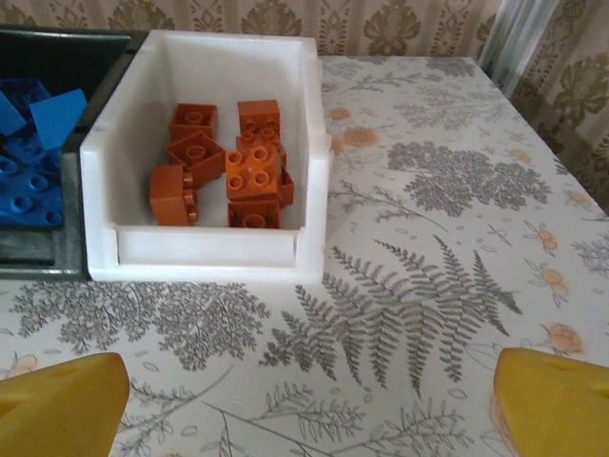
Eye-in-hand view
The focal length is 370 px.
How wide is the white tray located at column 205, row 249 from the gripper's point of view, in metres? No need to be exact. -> For the white tray located at column 205, row 249, the width is 0.12 metres.
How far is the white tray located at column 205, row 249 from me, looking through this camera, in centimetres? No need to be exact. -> From where the picture was taken, the white tray located at column 205, row 249 is about 19 centimetres away.
